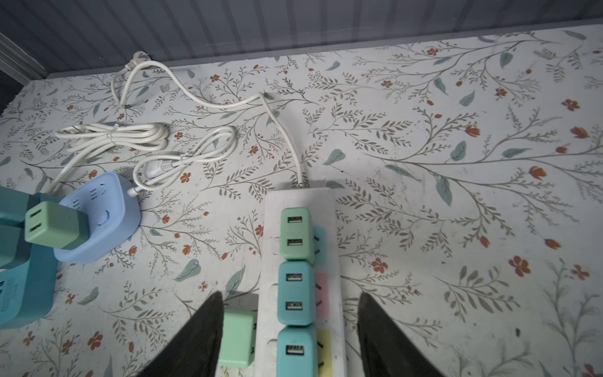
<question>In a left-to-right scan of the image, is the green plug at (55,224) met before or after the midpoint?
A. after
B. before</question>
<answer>B. before</answer>
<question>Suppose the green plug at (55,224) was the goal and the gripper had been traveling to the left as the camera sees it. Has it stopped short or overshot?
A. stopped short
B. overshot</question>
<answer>A. stopped short</answer>
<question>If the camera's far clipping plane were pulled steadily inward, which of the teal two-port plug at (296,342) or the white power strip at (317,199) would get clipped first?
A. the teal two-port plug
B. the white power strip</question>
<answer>B. the white power strip</answer>
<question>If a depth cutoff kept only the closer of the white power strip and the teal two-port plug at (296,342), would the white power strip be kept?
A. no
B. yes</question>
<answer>A. no</answer>
